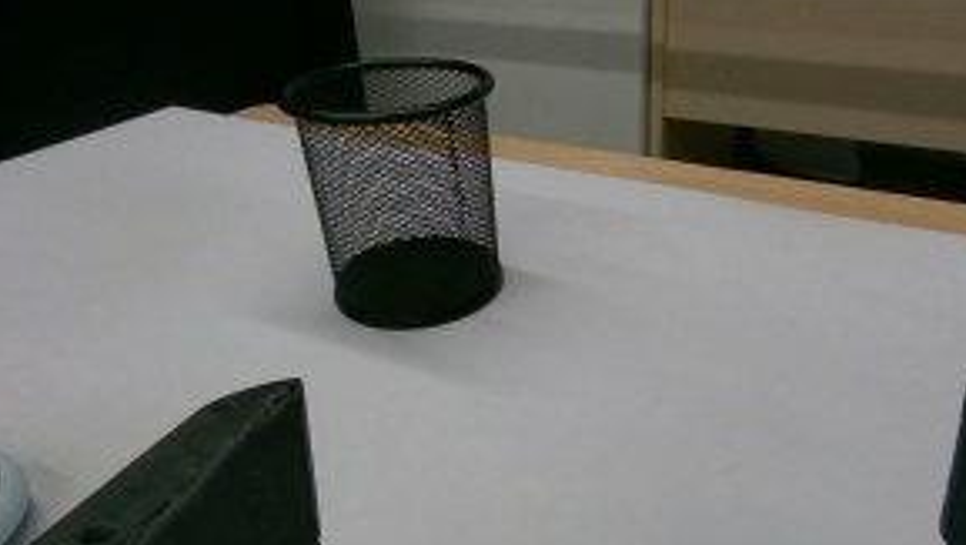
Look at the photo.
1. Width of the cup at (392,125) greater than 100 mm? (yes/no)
No.
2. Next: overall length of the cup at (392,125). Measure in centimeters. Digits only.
12.2
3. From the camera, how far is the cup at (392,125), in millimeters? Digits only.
276
